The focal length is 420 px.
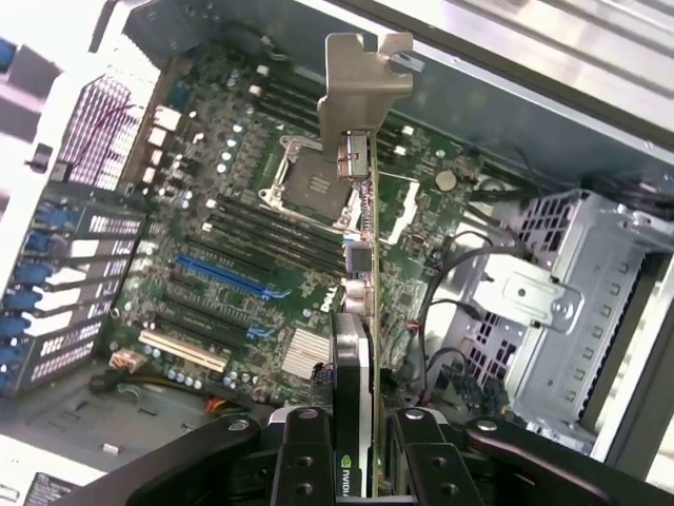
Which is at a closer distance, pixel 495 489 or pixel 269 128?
pixel 495 489

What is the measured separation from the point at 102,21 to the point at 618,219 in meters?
0.37

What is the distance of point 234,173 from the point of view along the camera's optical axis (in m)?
0.40

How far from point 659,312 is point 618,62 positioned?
292mm

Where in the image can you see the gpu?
[360,265]

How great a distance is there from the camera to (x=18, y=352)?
0.954 feet

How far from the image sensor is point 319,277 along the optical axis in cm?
40.9

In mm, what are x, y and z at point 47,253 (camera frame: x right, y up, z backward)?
(-199, 3, -284)

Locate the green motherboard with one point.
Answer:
(243,211)

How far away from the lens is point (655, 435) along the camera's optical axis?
0.27m

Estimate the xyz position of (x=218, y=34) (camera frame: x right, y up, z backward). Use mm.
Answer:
(-105, 199, -367)

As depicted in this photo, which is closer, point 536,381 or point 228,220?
point 536,381

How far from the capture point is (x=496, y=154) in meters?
0.40

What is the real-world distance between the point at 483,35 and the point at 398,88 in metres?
0.37

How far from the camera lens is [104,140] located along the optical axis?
0.32 meters

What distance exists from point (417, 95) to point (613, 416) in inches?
10.97

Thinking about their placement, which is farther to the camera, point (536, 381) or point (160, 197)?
point (160, 197)

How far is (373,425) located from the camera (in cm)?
13.1

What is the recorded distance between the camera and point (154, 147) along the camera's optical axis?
382 millimetres

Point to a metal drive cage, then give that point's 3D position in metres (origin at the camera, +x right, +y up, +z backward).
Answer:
(548,306), at (0.173, -0.039, -0.336)
